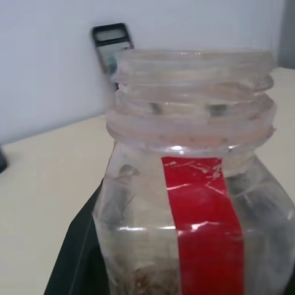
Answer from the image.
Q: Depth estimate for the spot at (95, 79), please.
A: 56.6 cm
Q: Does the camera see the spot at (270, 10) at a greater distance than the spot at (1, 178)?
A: yes
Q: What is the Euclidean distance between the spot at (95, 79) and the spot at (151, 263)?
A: 54.9 cm
